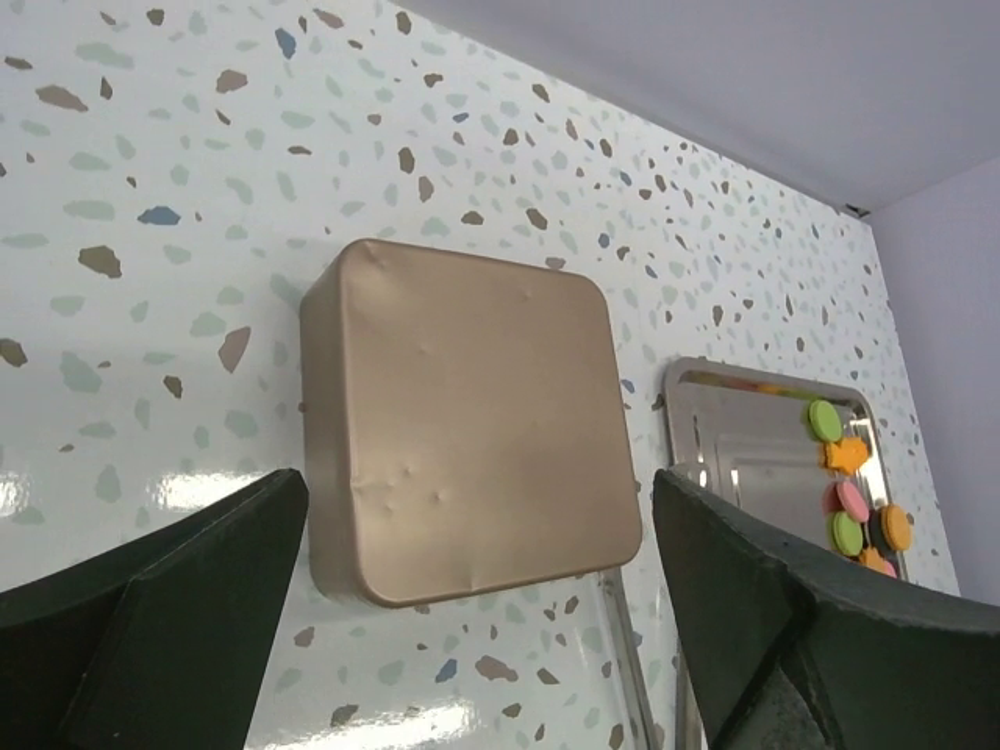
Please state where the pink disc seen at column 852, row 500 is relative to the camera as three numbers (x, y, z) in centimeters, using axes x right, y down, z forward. (34.8, 12.3, 61.3)
